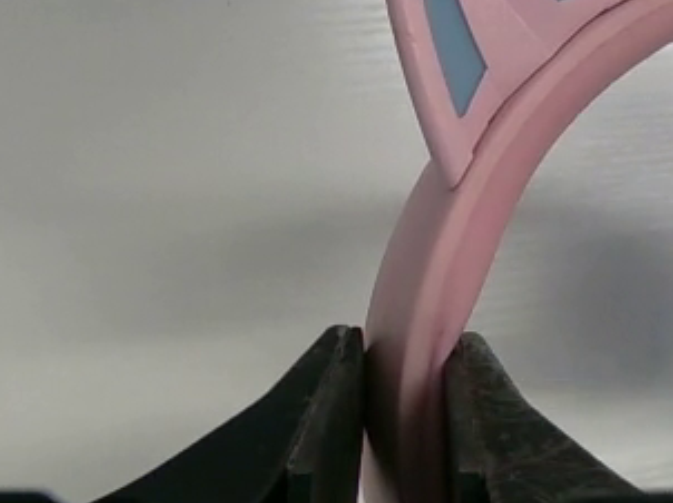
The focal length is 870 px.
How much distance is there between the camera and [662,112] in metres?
0.298

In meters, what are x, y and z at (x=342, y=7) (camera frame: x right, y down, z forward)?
(0.002, -0.082, 0.294)

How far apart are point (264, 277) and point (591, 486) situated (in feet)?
0.734

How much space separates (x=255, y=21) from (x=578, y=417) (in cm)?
17.6

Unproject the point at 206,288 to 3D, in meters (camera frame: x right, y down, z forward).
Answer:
(-0.042, 0.012, 0.296)

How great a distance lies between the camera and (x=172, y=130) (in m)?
0.294

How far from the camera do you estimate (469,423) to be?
0.098 meters

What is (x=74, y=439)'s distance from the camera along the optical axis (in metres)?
0.297

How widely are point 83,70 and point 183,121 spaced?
1.40 inches

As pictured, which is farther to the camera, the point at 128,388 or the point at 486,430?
the point at 128,388

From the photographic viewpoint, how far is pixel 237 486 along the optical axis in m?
0.082

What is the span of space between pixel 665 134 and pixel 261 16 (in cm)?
14.5

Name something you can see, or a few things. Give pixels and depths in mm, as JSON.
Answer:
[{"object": "pink cat-ear headband", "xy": [489, 116], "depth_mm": 129}]

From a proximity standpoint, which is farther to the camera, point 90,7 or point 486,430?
point 90,7

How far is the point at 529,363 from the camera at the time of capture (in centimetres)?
30.0

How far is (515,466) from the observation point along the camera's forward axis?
8.4cm

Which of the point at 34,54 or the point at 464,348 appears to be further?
the point at 34,54

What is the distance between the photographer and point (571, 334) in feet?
0.984
